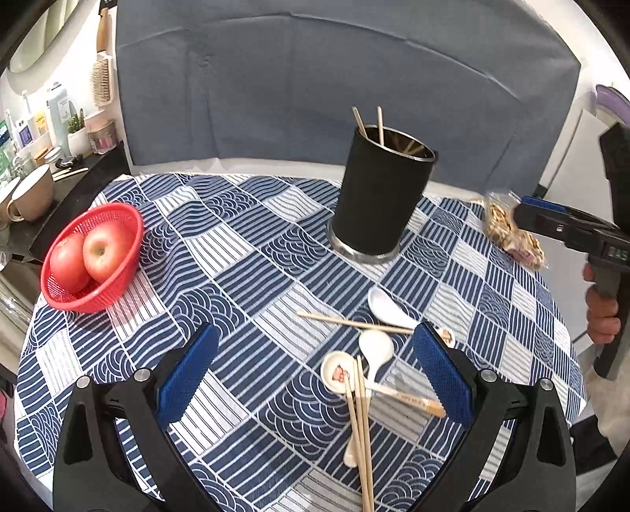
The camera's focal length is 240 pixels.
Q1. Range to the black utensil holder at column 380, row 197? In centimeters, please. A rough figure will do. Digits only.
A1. 27

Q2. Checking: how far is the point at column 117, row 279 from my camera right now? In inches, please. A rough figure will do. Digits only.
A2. 8

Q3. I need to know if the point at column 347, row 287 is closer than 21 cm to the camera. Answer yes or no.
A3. No

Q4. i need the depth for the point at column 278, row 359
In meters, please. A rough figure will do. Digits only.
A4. 0.23

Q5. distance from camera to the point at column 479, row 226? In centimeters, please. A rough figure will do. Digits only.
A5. 46

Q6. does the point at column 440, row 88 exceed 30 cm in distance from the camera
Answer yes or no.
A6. Yes

